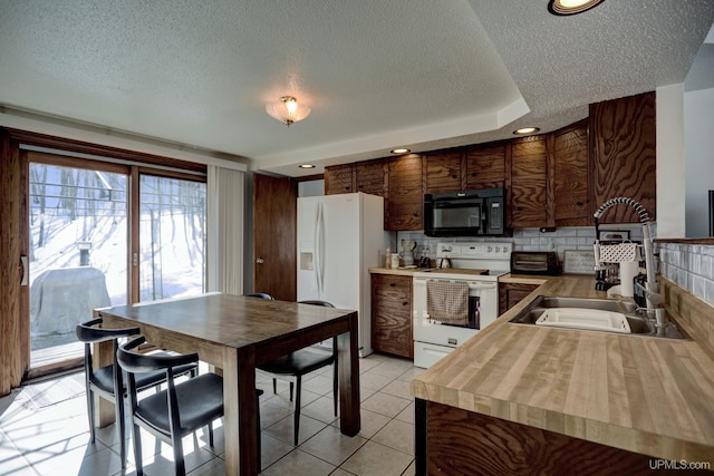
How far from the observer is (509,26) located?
1.46 metres

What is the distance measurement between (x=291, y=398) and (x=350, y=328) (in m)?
0.96

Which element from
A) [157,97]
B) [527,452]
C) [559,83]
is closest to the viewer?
[527,452]

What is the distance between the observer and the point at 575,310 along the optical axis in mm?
1641

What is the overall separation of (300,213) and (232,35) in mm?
2380

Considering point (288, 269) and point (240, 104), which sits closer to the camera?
point (240, 104)

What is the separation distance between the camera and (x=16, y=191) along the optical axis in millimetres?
2885

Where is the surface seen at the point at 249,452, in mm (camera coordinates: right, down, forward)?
(-476, 947, 1511)

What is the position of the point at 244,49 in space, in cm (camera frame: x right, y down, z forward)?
(-62, -104, 189)

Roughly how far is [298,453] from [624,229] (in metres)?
3.02

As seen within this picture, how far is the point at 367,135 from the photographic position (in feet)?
11.6

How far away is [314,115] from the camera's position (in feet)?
9.59

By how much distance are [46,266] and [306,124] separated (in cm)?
273

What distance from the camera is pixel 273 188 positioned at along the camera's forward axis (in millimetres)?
4621

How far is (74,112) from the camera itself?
2852mm

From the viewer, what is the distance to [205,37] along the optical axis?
1.78 meters

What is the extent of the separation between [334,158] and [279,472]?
301cm

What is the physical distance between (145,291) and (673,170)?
4688 millimetres

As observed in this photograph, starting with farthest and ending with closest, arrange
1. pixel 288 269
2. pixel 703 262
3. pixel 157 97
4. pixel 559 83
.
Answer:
1. pixel 288 269
2. pixel 157 97
3. pixel 559 83
4. pixel 703 262

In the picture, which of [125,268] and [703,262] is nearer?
[703,262]

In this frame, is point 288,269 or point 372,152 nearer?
point 372,152

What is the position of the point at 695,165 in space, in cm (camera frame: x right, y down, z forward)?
(223, -48, 225)

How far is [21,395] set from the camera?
9.05 ft
